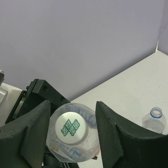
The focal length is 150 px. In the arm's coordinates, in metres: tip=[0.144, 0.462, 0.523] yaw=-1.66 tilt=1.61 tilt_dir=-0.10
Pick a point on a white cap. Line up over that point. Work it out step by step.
White cap: pixel (69, 128)
Spot straight below the gripper: (75, 109)
Gap right in the image: about -0.005 m
Gap up in the image: about -0.022 m
Image right, in the arm's axes = (cos(yaw), sin(yaw)) = (cos(-1.66), sin(-1.66)) = (-0.089, -0.996)
Image up, in the arm's axes = (-sin(yaw), cos(yaw)) = (0.996, -0.089)
Move = gap right * image right + gap up * image up = -0.005 * (-0.089, -0.996) + (-0.022) * (0.996, -0.089) = (-0.021, 0.007) m
Goal = tip + move = (0.144, 0.462) + (-0.021, 0.007) = (0.123, 0.469) m
Length of the move = sqrt((-0.021)^2 + 0.007^2) = 0.022 m
Lined up before moving (within 0.02 m)? 0.022 >= 0.02, so no
